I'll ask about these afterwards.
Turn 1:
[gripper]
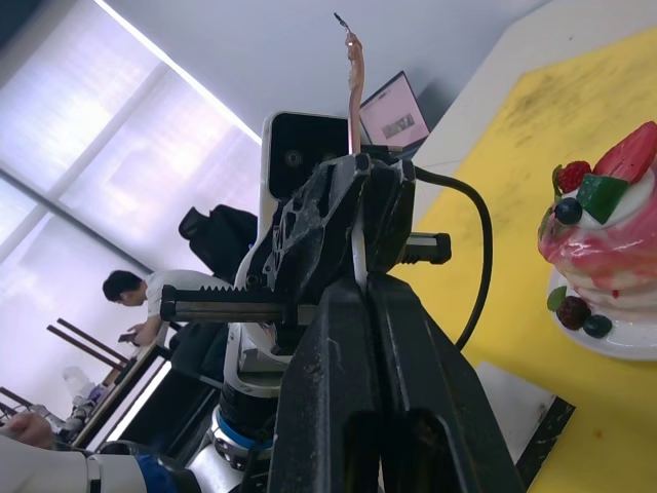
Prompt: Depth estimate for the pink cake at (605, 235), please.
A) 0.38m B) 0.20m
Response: B

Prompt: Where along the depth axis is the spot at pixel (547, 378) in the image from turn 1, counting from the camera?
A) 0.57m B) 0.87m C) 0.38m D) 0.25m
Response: D

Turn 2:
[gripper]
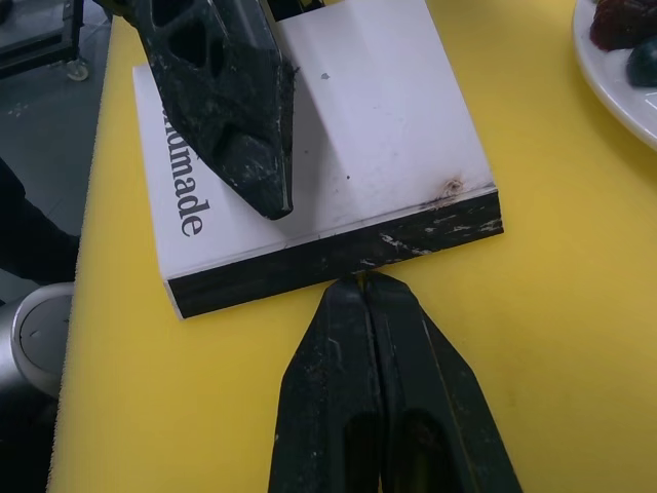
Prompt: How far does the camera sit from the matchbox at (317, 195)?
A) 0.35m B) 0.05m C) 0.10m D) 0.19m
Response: C

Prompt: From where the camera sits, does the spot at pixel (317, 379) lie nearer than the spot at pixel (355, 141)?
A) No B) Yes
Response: B

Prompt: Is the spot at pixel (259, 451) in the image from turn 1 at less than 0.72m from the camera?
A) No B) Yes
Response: B

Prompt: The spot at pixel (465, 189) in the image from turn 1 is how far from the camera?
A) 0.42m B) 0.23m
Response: B

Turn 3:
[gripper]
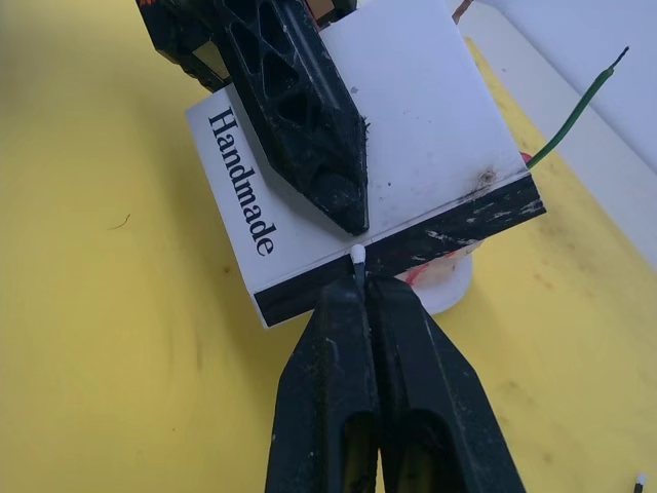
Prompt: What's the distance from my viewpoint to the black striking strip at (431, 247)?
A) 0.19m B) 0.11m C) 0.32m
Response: B

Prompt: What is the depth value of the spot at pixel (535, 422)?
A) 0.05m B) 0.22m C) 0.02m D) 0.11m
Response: B

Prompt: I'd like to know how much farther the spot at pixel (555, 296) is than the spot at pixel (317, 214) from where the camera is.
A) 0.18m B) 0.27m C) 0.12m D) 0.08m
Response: A

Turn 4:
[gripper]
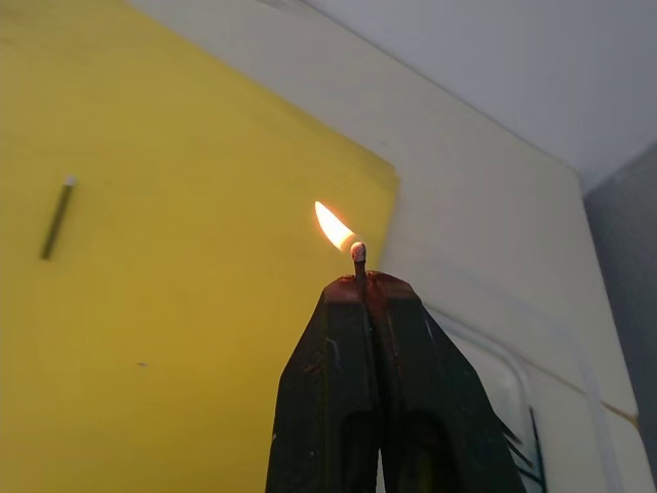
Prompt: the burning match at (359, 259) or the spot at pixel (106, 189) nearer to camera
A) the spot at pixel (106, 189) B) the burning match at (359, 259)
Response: B

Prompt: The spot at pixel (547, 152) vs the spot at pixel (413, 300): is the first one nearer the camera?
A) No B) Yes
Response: A

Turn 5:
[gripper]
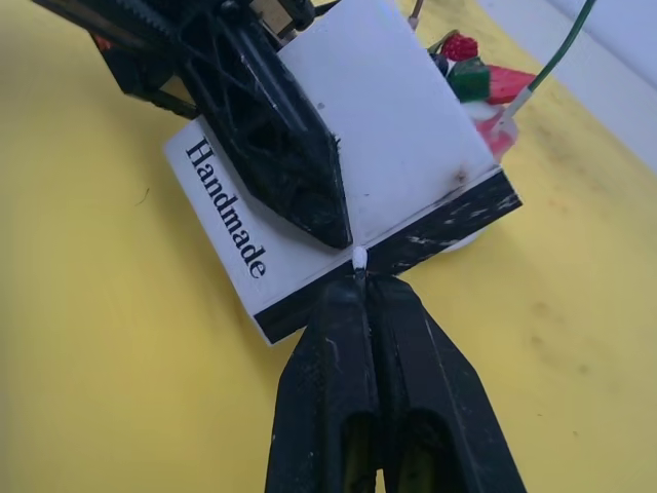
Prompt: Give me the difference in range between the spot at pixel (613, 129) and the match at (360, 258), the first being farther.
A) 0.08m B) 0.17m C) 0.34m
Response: C

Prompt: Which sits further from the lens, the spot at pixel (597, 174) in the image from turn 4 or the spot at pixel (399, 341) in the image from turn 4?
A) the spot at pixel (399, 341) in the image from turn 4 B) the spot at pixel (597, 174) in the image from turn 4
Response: B

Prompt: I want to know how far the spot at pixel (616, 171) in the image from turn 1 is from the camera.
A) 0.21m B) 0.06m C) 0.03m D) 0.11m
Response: A

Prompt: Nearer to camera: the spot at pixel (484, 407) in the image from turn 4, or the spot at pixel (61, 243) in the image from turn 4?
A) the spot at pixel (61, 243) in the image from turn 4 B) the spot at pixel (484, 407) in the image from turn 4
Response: B

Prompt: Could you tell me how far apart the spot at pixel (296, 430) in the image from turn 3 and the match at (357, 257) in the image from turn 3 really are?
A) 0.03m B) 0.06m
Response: B

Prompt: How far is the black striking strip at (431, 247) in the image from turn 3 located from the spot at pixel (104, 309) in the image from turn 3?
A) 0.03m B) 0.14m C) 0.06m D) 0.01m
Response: B

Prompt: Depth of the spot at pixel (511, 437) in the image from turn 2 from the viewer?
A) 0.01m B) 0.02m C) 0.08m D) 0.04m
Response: C

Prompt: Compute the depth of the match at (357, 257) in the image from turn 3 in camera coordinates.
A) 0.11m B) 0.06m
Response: A

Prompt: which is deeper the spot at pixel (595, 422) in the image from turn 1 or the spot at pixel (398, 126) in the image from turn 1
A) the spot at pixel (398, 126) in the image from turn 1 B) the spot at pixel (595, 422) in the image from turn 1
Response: A

